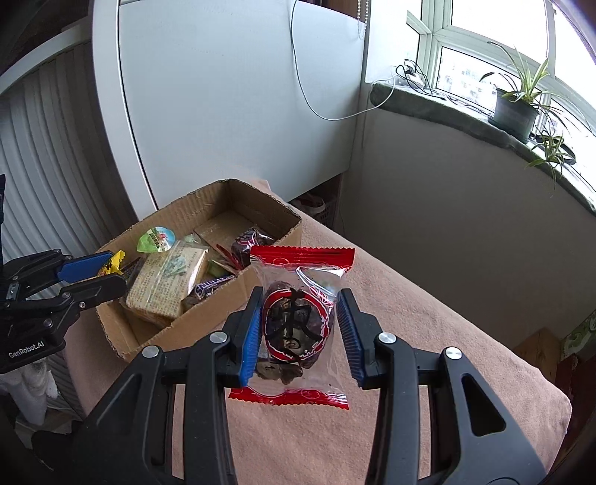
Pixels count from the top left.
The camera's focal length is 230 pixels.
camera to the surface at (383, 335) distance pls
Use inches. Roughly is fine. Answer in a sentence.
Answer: It's about 3 inches away.
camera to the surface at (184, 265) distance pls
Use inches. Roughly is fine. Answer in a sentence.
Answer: It's about 10 inches away.
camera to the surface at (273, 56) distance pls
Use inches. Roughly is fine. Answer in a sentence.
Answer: It's about 13 inches away.
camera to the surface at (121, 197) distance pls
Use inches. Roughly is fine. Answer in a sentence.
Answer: It's about 15 inches away.
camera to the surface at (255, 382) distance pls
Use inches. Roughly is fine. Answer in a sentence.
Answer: It's about 4 inches away.
